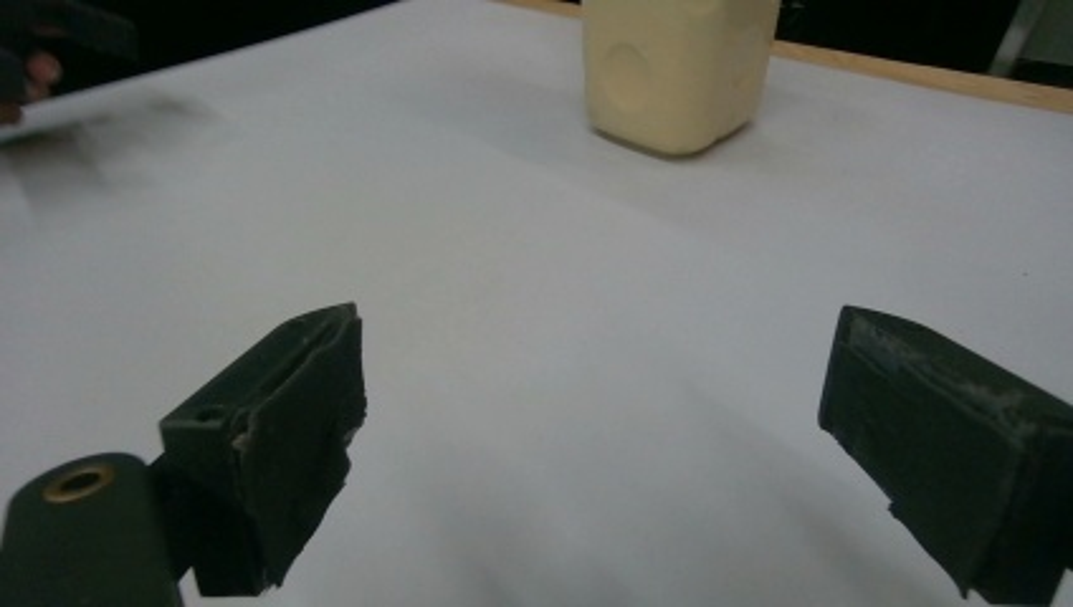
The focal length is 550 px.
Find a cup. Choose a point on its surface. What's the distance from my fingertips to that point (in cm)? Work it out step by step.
Where the fingertips would meet: pixel (579, 335), depth ~ 11.2 cm
Cup: pixel (676, 69), depth ~ 26.1 cm
Forward = object depth - fingertip depth = 26.1 - 11.2 = 14.9 cm
Right of the fingertips ~ 5.8 cm
Down from the fingertips ~ -11.8 cm
Total distance = sqrt(forward**2 + right**2 + down**2) = sqrt(14.9**2 + 5.8**2 + (-11.8)**2) = 19.9 cm
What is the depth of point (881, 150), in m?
0.290
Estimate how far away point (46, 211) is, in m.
0.316
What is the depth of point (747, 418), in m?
0.172
